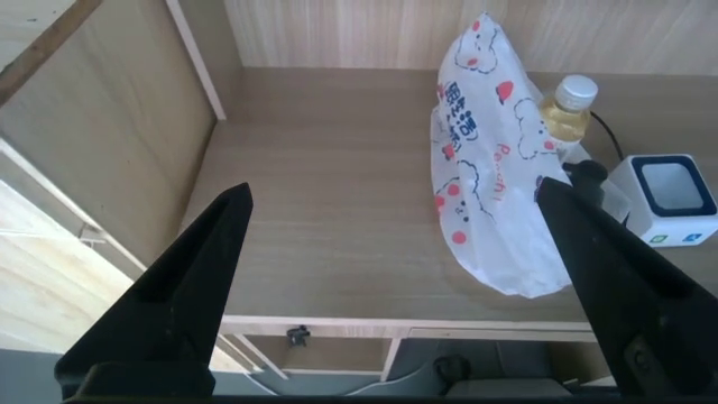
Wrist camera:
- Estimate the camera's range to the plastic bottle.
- I'd say 41.8 cm.
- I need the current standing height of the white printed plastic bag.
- It stands 16.2 cm high.
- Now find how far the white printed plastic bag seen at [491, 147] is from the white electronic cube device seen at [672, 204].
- About 24.5 cm, straight-line.
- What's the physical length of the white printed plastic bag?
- My estimate is 35.4 cm.
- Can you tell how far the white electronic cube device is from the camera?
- Somewhere near 46.1 cm.
